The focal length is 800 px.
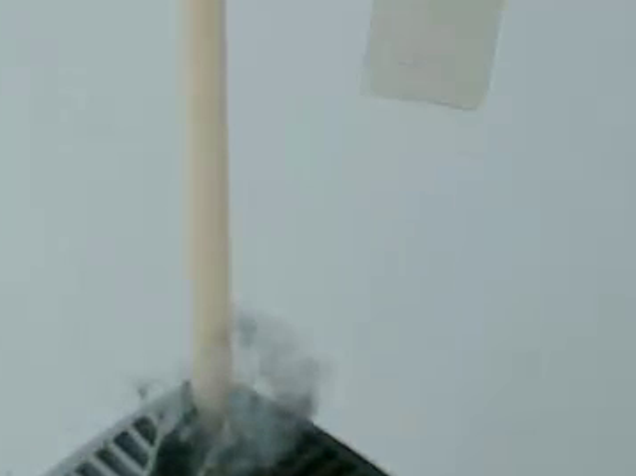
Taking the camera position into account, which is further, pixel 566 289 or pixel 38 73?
pixel 566 289

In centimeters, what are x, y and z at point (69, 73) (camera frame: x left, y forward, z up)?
(9.0, 29.1, 6.0)

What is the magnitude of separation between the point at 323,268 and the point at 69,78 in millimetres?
124

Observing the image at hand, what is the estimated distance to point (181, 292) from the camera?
1.052ft

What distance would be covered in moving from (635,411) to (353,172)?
0.609 ft

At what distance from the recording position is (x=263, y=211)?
32.1 cm

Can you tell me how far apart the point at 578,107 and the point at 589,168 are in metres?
0.028

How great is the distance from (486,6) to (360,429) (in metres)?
0.186

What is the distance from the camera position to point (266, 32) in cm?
30.7

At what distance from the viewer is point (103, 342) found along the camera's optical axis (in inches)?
12.44

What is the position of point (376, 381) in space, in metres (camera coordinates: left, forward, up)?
(-0.026, 0.350, -0.063)

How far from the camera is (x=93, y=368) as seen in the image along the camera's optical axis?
0.317m

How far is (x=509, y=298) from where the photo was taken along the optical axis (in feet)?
1.175

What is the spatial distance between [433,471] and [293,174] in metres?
0.154

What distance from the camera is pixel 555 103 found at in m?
0.344

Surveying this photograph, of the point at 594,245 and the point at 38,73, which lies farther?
the point at 594,245

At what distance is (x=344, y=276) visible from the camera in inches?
13.22

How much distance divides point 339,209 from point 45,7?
0.134 metres

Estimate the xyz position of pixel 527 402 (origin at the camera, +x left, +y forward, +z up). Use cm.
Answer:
(-9.7, 37.2, -7.6)

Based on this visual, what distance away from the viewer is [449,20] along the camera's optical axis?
0.326 metres
